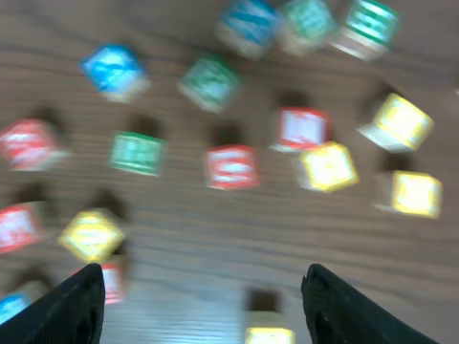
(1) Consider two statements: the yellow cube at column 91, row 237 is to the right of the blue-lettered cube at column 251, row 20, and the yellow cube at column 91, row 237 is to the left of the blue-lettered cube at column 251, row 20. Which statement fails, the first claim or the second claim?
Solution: The first claim.
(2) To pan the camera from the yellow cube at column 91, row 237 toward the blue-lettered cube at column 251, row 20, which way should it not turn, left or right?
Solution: Left.
